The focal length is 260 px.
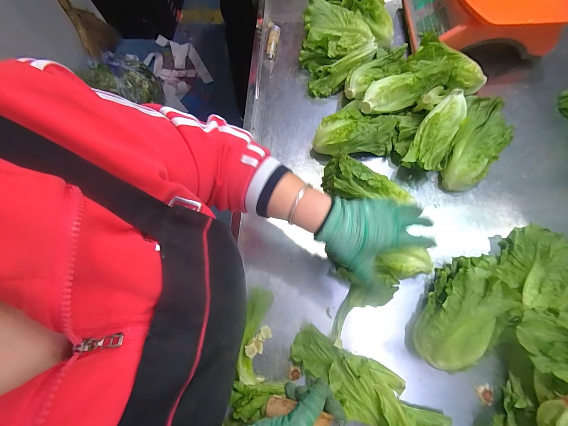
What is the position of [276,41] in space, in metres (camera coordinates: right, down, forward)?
(-0.020, -0.433, 0.658)

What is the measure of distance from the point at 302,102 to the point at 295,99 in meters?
0.019

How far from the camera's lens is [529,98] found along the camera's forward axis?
588 millimetres

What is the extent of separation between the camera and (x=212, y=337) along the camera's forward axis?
0.253m

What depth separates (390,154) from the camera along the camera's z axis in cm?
55.6

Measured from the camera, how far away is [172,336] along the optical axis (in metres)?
0.220

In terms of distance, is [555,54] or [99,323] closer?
[99,323]

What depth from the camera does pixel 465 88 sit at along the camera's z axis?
1.860ft

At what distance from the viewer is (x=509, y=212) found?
1.661ft

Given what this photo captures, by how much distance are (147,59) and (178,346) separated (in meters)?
2.100

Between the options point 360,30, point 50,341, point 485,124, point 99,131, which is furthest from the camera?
point 360,30

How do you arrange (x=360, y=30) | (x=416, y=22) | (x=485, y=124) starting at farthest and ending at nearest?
(x=416, y=22) > (x=360, y=30) > (x=485, y=124)

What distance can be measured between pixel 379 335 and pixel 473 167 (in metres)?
0.497

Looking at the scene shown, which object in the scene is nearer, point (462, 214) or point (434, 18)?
point (462, 214)

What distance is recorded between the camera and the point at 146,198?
21.3 cm

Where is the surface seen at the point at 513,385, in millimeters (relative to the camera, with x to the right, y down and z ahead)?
(346, 260, 392)

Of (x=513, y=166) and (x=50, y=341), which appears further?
(x=513, y=166)

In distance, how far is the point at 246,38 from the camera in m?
1.259

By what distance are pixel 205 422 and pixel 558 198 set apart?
711mm

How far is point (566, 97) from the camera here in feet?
1.891

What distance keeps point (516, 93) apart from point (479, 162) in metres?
0.261

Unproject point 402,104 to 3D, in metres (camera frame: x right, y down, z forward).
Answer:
(0.237, -0.218, 0.522)

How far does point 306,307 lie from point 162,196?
0.337m
